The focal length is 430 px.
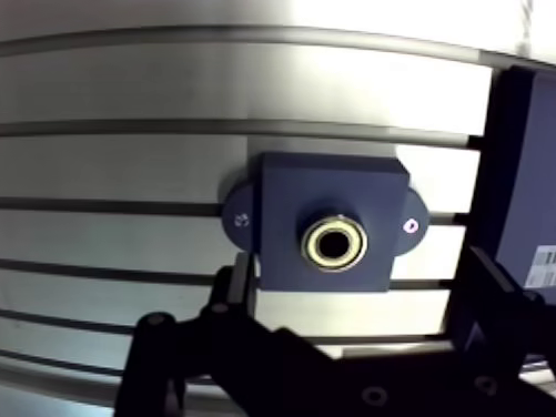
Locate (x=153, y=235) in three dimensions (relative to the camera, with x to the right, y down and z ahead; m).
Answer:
(-0.076, 0.016, 0.252)

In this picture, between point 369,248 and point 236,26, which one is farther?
point 369,248

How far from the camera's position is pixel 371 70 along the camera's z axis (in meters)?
0.209

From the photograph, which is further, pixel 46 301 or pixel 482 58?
pixel 46 301

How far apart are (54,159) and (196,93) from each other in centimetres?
9.7

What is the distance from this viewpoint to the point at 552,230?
24.4 cm

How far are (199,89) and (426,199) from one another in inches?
5.64

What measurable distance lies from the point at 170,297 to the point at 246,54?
0.533 ft

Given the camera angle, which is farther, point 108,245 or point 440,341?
point 440,341

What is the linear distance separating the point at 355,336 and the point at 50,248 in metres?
0.223

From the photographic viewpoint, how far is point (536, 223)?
0.242 m

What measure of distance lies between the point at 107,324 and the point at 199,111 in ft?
0.584

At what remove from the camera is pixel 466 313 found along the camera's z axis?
25.6 cm

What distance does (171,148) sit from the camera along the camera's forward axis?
228 millimetres

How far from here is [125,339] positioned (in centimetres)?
29.2

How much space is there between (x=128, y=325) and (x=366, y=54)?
0.237m

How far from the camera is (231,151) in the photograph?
229 millimetres

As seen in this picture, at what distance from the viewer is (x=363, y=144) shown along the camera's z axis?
0.227 metres

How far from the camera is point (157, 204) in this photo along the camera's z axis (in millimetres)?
249

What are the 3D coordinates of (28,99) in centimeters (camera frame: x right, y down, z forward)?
(-14.6, -6.4, 21.2)

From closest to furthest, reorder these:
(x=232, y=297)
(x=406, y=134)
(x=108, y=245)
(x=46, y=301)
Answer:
1. (x=232, y=297)
2. (x=406, y=134)
3. (x=108, y=245)
4. (x=46, y=301)

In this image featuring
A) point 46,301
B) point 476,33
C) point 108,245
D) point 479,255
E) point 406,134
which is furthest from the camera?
point 46,301

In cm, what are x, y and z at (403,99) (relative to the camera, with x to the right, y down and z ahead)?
(6.6, -5.8, 21.5)
